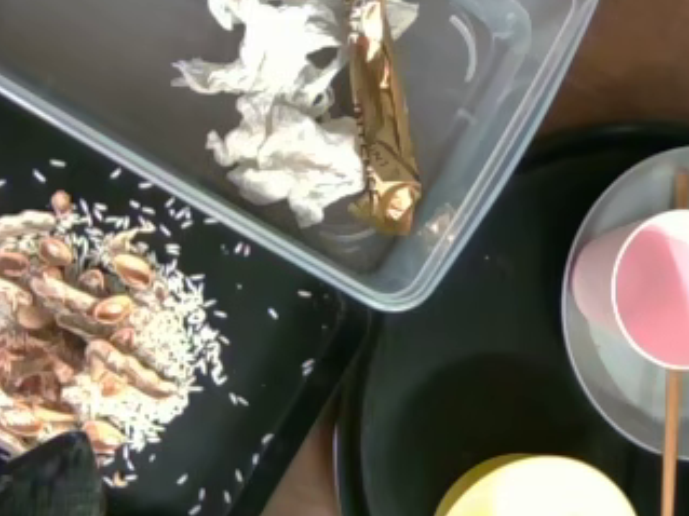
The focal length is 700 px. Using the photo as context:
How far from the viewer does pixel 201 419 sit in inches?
14.90

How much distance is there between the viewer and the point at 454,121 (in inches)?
15.51

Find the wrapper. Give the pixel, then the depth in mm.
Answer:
(376, 111), 350 mm

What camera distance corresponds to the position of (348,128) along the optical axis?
1.173 ft

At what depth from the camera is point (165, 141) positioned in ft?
1.245

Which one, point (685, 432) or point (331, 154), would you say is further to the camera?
point (685, 432)

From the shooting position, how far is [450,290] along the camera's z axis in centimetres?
39.4

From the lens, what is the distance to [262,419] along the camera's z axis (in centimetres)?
38.1

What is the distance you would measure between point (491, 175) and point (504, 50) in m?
0.127

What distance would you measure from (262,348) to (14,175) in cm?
14.9

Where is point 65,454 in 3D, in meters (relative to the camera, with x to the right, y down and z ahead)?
(-0.034, 0.024, 0.095)

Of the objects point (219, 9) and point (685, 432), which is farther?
point (685, 432)

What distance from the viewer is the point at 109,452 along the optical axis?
0.373 metres

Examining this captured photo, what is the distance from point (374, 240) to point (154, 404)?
0.138m

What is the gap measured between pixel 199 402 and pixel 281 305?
0.064m

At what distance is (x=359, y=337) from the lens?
37.8cm

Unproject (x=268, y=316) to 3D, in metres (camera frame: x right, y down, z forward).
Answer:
(-0.038, 0.030, 0.380)

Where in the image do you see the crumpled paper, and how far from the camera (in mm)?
(262, 154), 355 mm

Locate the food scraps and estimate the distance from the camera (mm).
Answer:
(35, 337), 365 mm
